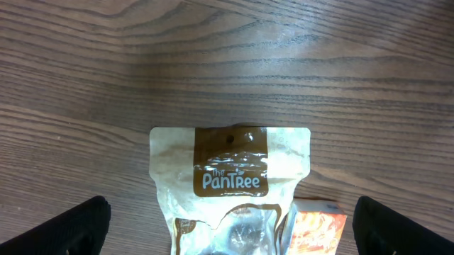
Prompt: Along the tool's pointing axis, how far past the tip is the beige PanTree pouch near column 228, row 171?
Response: about 10.2 cm

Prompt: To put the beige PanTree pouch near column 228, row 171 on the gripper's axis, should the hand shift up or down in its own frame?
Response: down

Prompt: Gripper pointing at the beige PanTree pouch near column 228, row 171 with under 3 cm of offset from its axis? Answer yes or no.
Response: no

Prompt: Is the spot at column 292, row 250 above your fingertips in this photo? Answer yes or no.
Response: no

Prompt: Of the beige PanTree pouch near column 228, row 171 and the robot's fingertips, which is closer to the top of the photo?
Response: the beige PanTree pouch near column 228, row 171

